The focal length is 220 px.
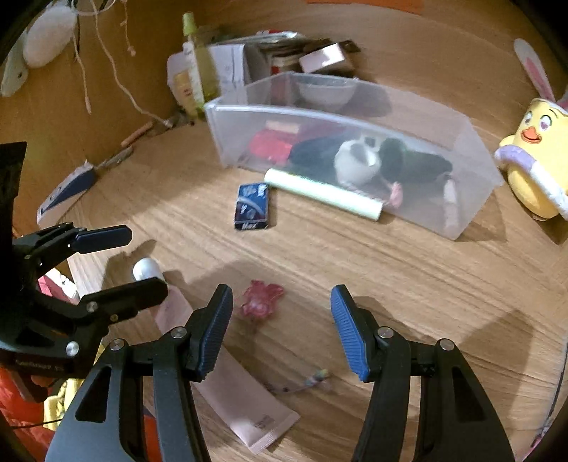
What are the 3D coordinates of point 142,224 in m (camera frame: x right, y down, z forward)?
(-0.141, -0.013, 0.192)

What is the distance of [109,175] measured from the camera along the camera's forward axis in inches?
10.93

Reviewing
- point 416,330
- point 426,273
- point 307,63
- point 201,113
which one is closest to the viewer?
point 416,330

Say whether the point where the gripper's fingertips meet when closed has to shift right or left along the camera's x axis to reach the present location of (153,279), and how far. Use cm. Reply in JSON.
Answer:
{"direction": "left", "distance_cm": 7.3}

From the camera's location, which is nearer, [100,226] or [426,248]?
[426,248]

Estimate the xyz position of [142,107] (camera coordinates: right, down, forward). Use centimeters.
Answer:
(-28.9, -26.9, 33.4)

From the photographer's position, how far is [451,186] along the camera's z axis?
11.8 cm

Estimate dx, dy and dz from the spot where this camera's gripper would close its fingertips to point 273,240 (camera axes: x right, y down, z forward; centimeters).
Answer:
(-0.6, -3.3, 3.6)

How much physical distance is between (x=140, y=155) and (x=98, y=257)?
0.693 ft

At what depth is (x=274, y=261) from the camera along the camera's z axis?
15.4 centimetres

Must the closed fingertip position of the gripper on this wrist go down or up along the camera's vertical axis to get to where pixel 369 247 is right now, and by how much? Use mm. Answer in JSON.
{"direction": "up", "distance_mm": 28}

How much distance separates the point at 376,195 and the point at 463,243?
0.313 ft

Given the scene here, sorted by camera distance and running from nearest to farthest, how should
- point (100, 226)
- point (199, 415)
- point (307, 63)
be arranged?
point (199, 415) → point (100, 226) → point (307, 63)

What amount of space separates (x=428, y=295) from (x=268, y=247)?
12.4 cm

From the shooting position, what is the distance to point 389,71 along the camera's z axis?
0.262 meters

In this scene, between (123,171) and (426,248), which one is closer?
(426,248)

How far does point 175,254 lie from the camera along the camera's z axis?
0.540 feet

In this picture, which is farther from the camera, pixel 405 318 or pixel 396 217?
pixel 396 217

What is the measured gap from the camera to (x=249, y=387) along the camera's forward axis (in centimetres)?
9.5

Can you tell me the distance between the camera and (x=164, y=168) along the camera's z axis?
25.5cm

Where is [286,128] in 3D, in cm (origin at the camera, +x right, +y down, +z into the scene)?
(0.5, -8.5, 15.8)

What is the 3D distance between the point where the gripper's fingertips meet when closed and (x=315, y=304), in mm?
22

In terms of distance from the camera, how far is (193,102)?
13.09 inches

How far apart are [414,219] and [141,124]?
1.648ft

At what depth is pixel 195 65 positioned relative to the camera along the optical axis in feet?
0.839

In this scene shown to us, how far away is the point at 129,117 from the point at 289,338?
0.479 m

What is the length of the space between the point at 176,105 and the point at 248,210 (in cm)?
41.4
